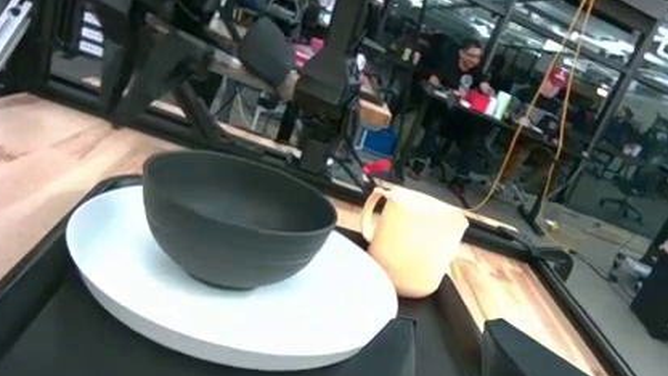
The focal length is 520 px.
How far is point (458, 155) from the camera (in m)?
3.902
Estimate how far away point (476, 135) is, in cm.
385.7
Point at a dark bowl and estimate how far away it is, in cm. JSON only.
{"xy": [207, 193], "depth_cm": 43.9}
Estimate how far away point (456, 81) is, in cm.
378.8
